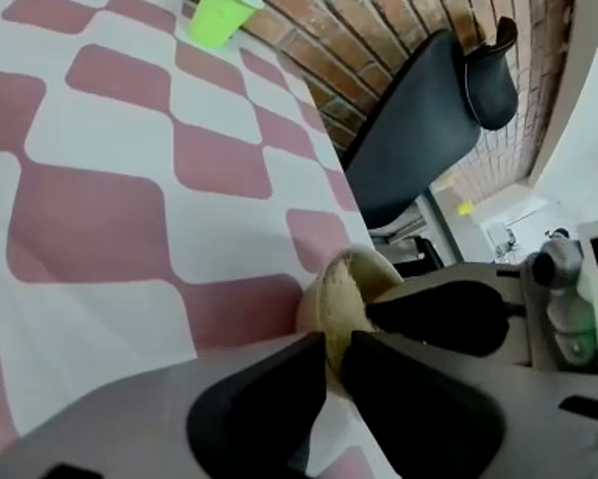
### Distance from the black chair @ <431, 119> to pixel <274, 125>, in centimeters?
roughly 39 centimeters

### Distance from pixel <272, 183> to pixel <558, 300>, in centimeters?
roughly 22 centimeters

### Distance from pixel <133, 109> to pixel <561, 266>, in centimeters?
roughly 28 centimeters

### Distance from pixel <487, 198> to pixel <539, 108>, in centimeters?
roughly 154 centimeters

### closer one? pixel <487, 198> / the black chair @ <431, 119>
the black chair @ <431, 119>

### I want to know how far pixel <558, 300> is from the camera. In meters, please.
roughly 0.07 meters

